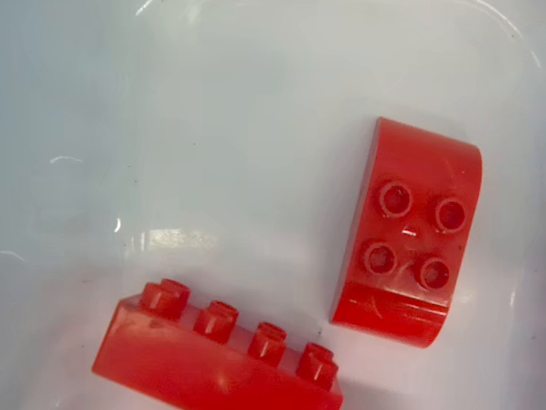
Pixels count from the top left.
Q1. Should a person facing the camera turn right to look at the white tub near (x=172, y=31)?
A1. yes

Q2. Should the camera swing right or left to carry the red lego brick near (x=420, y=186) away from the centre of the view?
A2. left

